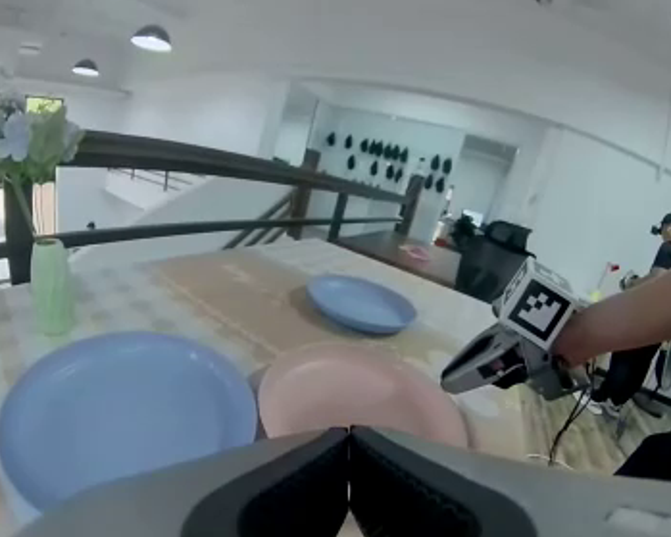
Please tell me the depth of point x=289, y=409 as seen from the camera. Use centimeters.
I'd estimate 33.2 cm.
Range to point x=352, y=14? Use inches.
109.7 in, roughly.
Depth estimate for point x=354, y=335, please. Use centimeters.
That's 54.1 cm.
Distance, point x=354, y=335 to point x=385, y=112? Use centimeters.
Close to 479.8 cm.
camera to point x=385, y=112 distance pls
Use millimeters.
4439 mm from the camera.
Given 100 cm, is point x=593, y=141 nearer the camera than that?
no
